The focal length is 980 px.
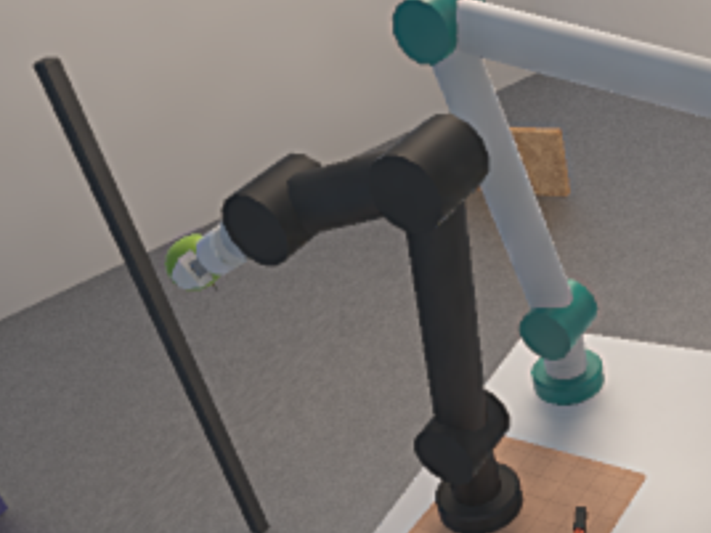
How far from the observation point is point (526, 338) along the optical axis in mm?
1400

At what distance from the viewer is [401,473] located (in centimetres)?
275.6

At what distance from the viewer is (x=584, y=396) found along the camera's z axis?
4.621 ft

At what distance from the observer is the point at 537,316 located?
136.4cm

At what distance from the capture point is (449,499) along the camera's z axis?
1.264 meters

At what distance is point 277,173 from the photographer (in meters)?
1.087

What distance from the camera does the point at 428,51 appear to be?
1.242 m

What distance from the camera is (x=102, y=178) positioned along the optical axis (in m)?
2.182

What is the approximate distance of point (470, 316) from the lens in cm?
109.6
